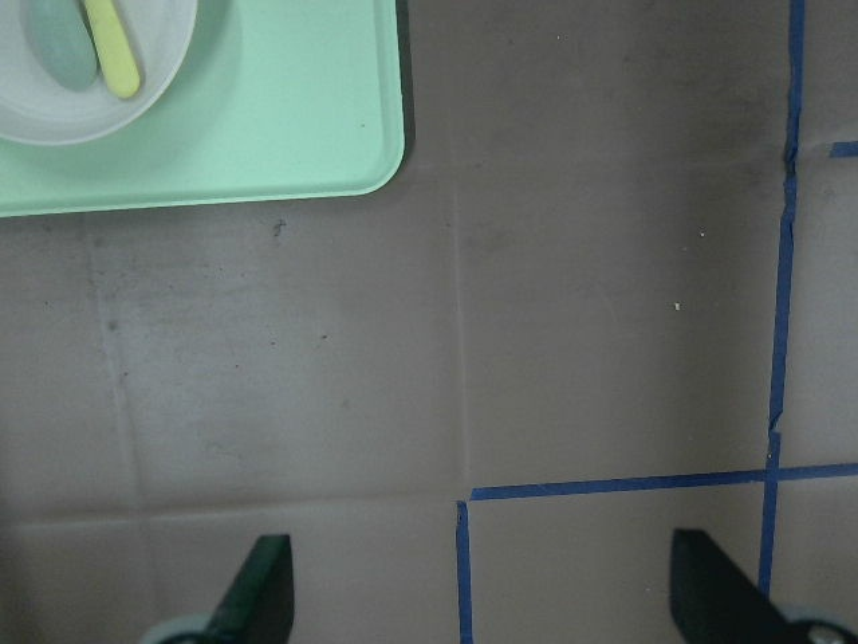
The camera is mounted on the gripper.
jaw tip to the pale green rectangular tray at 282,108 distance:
34.0 centimetres
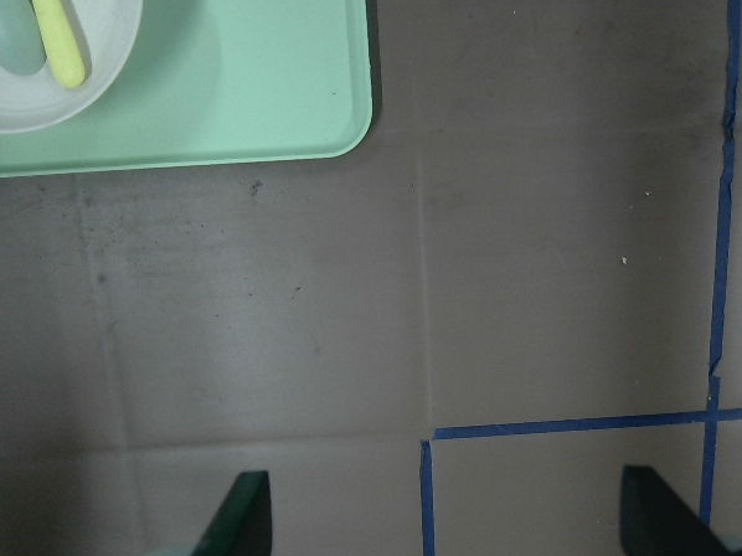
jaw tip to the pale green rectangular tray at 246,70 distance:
34.5 centimetres
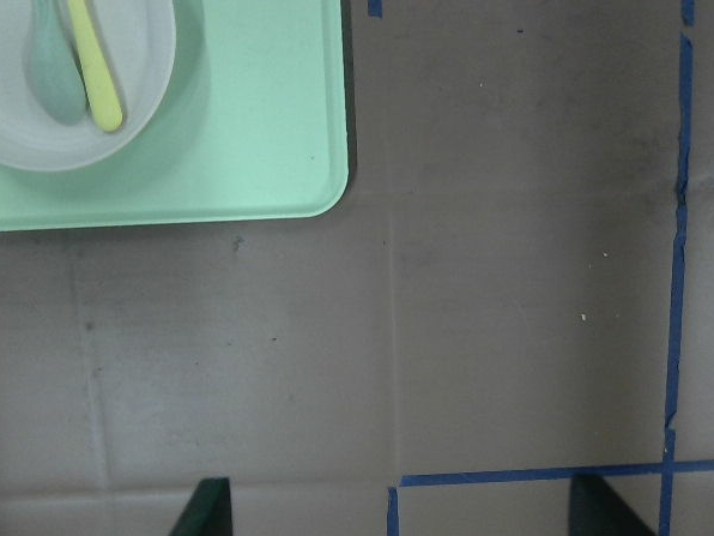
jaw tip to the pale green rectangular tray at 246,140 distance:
33.3 centimetres
